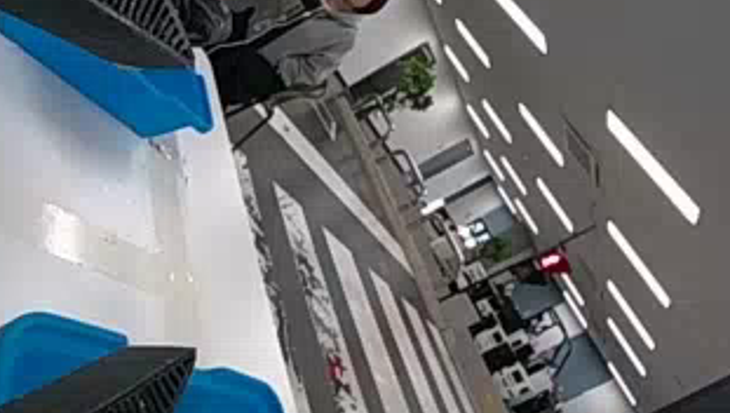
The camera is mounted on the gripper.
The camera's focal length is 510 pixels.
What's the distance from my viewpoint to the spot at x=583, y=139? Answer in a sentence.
From where the picture was taken, the spot at x=583, y=139 is about 5.69 m away.
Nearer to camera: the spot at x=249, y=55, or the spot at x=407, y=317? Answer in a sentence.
Comparing how far the spot at x=249, y=55 and the spot at x=407, y=317 are from the camera, the nearer is the spot at x=249, y=55.
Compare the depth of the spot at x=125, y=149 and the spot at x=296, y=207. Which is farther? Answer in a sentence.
Comparing the spot at x=125, y=149 with the spot at x=296, y=207, the object at greater depth is the spot at x=296, y=207.
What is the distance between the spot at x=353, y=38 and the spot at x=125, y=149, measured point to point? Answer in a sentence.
A straight line from the spot at x=353, y=38 to the spot at x=125, y=149 would be 2.03 m long.
